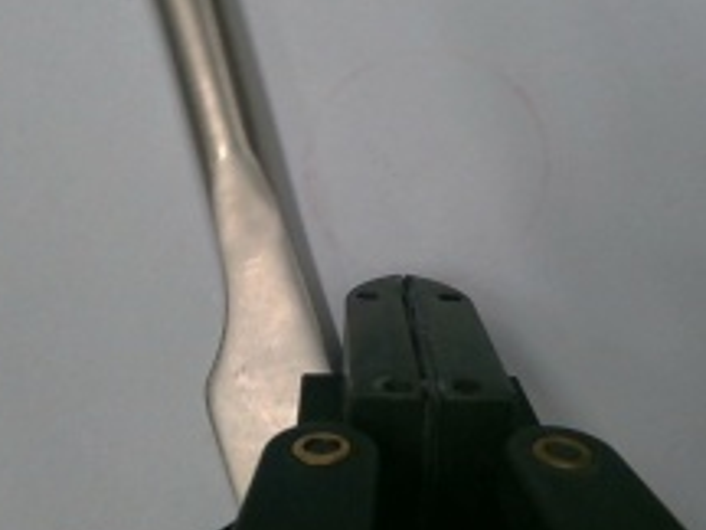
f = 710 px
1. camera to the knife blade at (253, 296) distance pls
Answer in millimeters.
112 mm
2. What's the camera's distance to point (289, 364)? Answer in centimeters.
11.0 cm
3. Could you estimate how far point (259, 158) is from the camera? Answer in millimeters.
116 mm
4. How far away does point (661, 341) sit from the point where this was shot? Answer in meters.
0.108 m
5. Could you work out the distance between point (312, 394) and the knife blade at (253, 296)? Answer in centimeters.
3.3 cm
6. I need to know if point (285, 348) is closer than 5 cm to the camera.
No
